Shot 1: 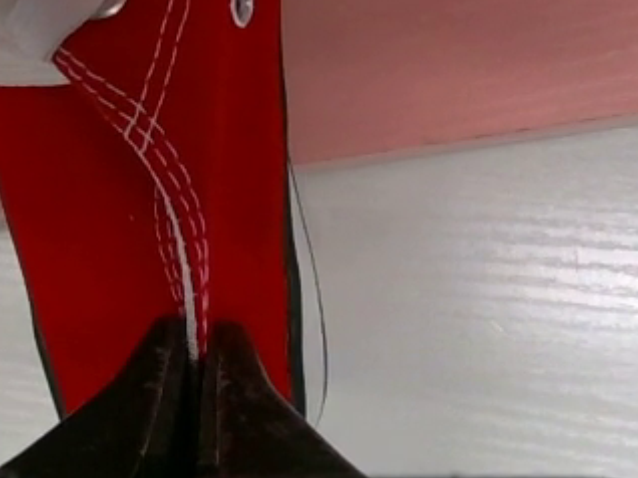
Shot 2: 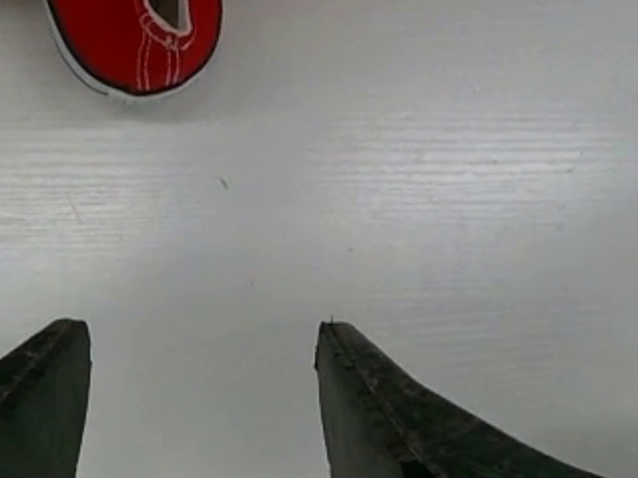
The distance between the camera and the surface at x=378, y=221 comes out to 353 millimetres.
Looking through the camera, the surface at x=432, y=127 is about 358 millimetres away.
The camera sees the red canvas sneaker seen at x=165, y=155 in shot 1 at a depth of 139 millimetres.
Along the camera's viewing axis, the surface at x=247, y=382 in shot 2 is 341 millimetres out.
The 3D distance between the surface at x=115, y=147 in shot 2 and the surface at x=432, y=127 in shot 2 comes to 140 millimetres.
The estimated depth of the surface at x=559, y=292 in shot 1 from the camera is 227 millimetres.
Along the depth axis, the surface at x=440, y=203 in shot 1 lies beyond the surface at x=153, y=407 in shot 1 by 132 millimetres.
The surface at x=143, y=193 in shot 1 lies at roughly 149 millimetres from the camera.
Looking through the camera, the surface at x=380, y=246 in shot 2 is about 353 millimetres away.
